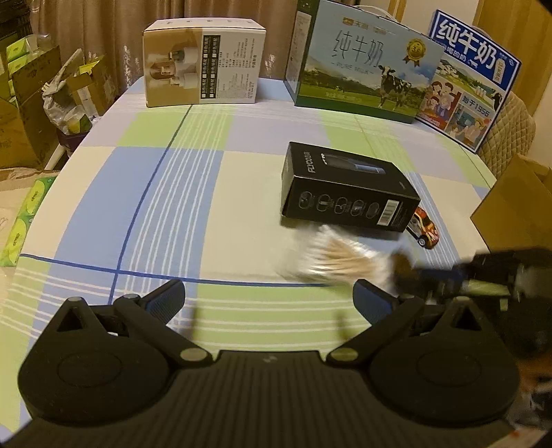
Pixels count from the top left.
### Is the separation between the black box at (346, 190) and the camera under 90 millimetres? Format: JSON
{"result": false}

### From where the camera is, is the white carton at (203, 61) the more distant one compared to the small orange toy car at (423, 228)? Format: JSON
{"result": true}

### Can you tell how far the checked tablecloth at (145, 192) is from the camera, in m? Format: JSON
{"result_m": 0.245}

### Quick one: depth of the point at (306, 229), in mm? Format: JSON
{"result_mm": 245}

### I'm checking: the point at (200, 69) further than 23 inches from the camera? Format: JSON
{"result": false}

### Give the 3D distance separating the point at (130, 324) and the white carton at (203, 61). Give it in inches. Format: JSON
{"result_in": 14.5}

